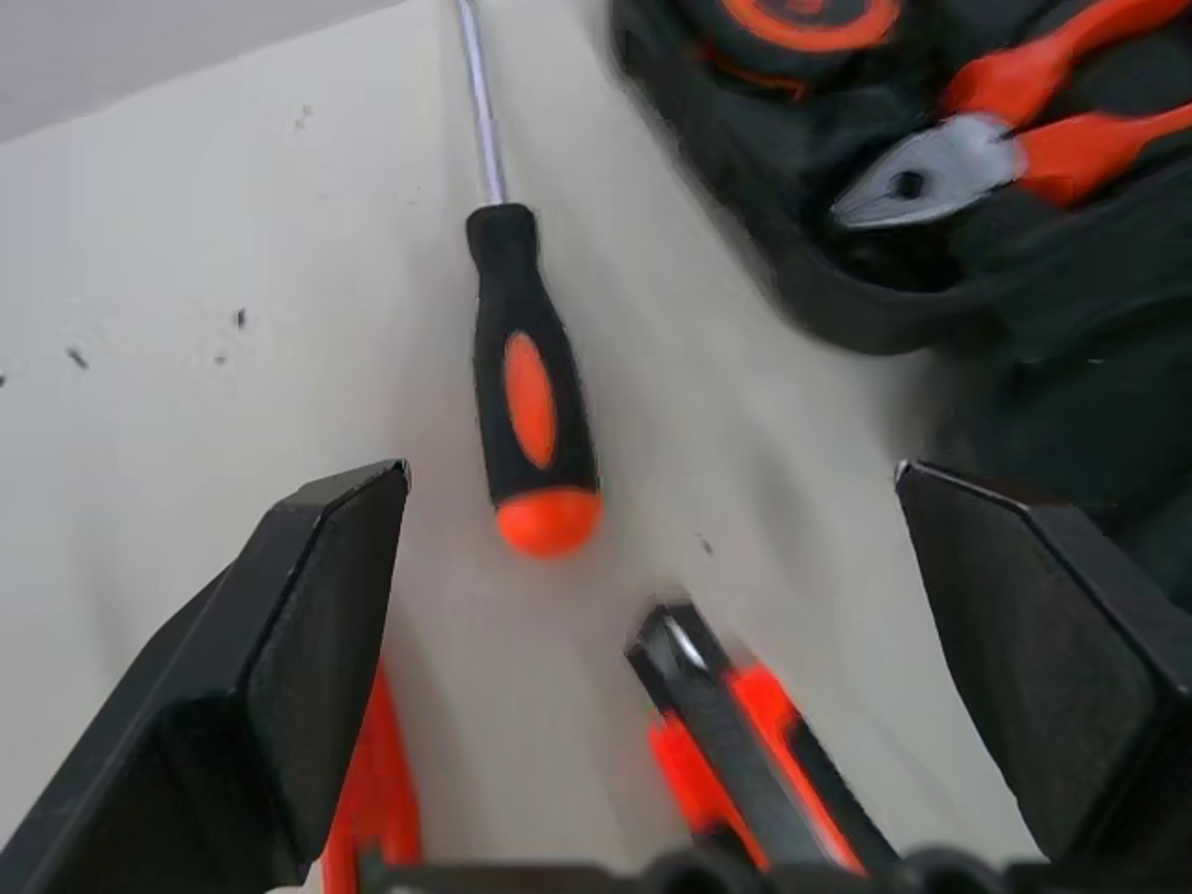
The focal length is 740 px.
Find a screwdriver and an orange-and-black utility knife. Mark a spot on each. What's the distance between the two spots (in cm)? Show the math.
Screwdriver: pixel (541, 457), depth ≈ 15.2 cm
Orange-and-black utility knife: pixel (755, 783), depth ≈ 13.3 cm
Offset across the image ≈ 7.2 cm
Depth offset = 15.2 − 13.3 = 1.9 cm
Distance = √(offset across the image² + depth offset²) = √(7.2² + 1.9²) = 7.4 cm
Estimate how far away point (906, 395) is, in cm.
16.9
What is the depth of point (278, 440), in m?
0.16
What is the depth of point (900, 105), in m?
0.18
